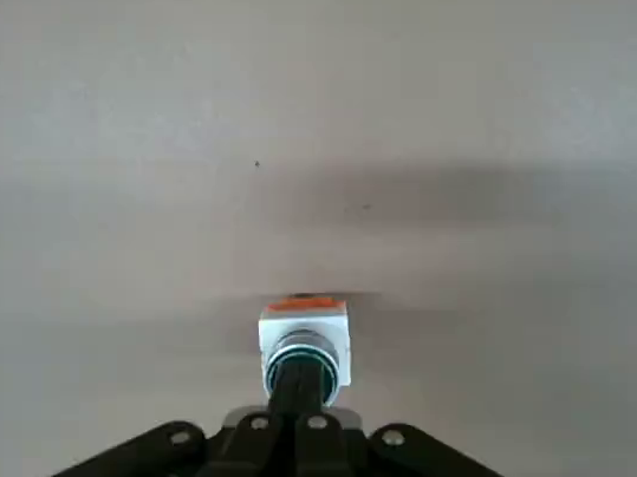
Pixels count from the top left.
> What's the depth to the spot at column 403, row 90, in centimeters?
I'd say 21.5 centimeters.
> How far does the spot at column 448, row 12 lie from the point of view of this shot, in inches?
It's 8.2 inches away.
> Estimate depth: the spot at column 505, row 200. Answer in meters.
About 0.223 meters.
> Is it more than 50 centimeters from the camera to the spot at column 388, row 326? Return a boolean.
false
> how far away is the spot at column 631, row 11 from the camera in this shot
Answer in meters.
It's roughly 0.208 meters from the lens.
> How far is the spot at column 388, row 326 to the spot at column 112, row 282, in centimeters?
It comes to 14.1 centimeters.
